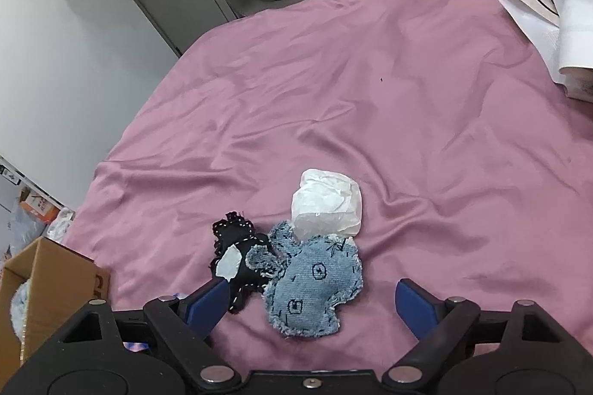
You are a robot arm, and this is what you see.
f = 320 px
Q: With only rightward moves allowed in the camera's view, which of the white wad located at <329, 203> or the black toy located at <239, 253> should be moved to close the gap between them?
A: the black toy
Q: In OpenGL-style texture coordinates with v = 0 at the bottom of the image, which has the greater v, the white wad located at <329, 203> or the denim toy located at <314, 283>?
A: the white wad
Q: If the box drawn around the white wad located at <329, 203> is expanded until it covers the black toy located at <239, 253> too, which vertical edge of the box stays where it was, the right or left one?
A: right
